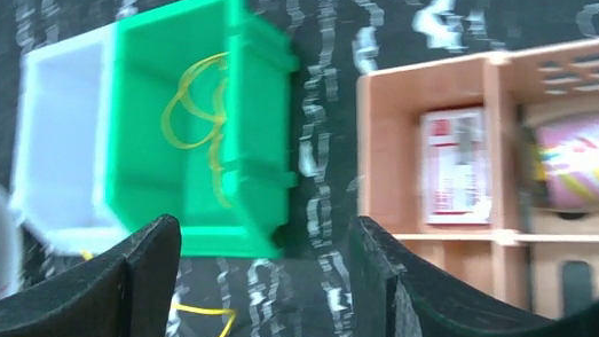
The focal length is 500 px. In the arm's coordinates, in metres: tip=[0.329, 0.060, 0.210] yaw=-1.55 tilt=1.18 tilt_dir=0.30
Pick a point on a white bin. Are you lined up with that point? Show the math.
White bin: at (58, 202)
Where the gripper would land if lowered straight down: (445, 251)
Gap right in the image ~ -0.329 m
Gap up in the image ~ 0.053 m
Image right, in the arm's axes = (cos(yaw), sin(yaw)) = (cos(-1.55), sin(-1.55)) = (0.021, -1.000)
Image up, in the arm's axes = (-sin(yaw), cos(yaw)) = (1.000, 0.021)
Move = gap right * image right + gap up * image up = -0.329 * (0.021, -1.000) + 0.053 * (1.000, 0.021) = (0.046, 0.330) m
Target = tip + move = (0.329, 0.060) + (0.046, 0.330) = (0.375, 0.390) m
Distance to move = sqrt(0.046**2 + 0.330**2) = 0.333 m
Lined up (within 0.02 m)? 0.333 >= 0.02, so no
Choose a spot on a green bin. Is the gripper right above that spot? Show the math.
Green bin: at (187, 193)
Where the gripper would land if lowered straight down: (445, 251)
Gap right in the image ~ -0.208 m
Gap up in the image ~ 0.055 m
Image right, in the arm's axes = (cos(yaw), sin(yaw)) = (cos(-1.55), sin(-1.55)) = (0.021, -1.000)
Image up, in the arm's axes = (-sin(yaw), cos(yaw)) = (1.000, 0.021)
Move = gap right * image right + gap up * image up = -0.208 * (0.021, -1.000) + 0.055 * (1.000, 0.021) = (0.051, 0.209) m
Target = tip + move = (0.329, 0.060) + (0.051, 0.209) = (0.380, 0.269) m
Distance to move = sqrt(0.051**2 + 0.209**2) = 0.215 m
Lined up (within 0.02 m)? 0.215 >= 0.02, so no
